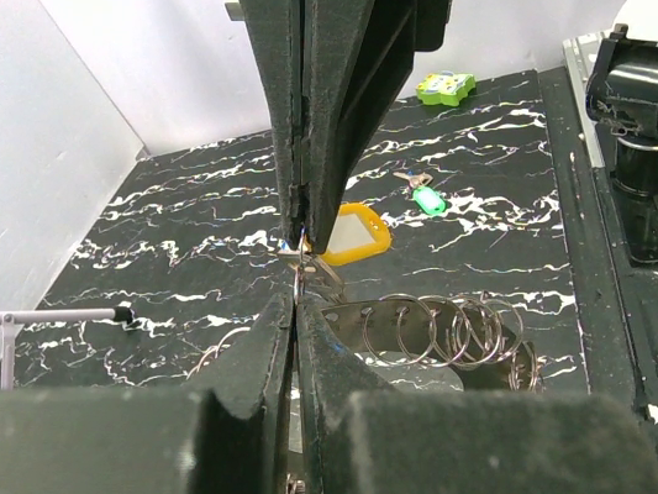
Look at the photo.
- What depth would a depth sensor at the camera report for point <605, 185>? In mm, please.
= 485
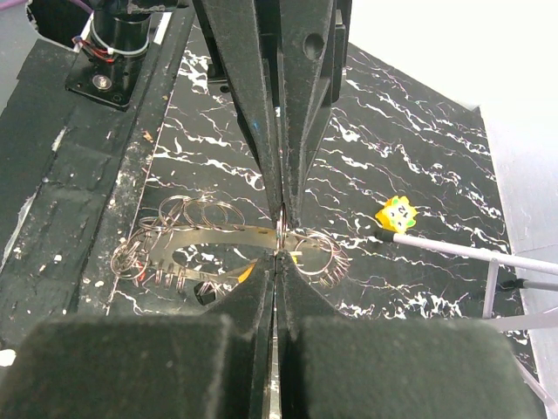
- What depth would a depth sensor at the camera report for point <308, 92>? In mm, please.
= 141
